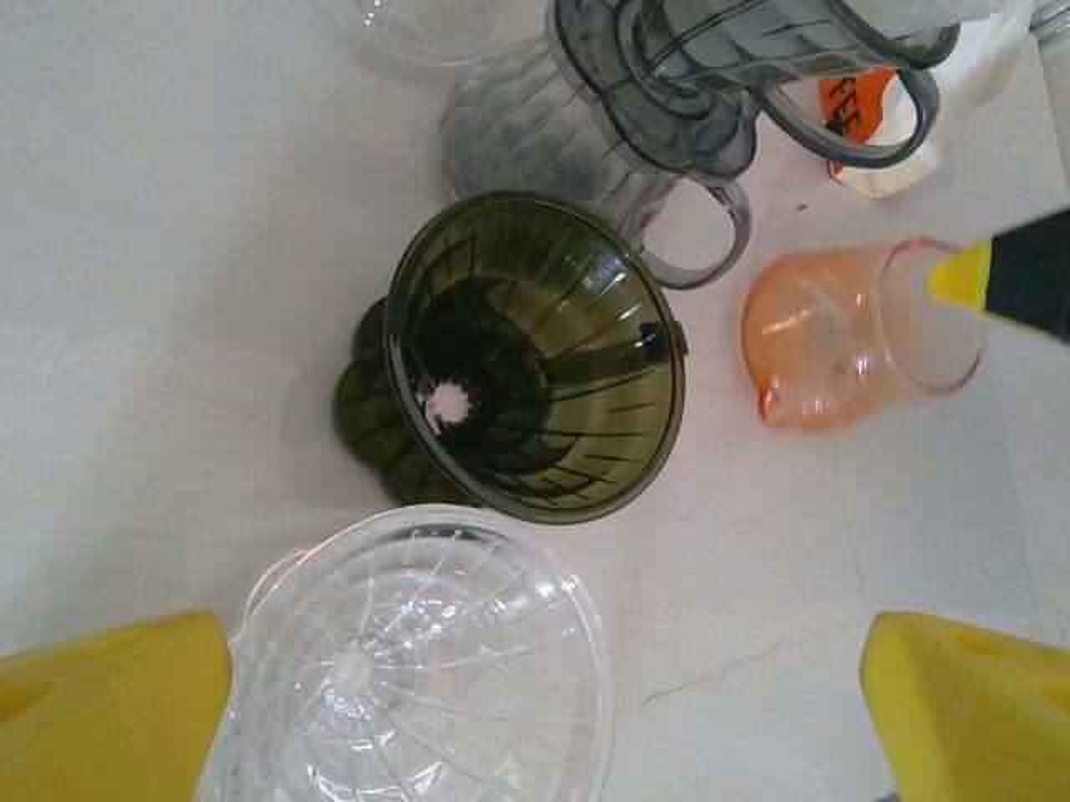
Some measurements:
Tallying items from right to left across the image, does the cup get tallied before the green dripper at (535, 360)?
yes
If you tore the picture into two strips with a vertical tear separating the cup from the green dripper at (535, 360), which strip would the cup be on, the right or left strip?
right
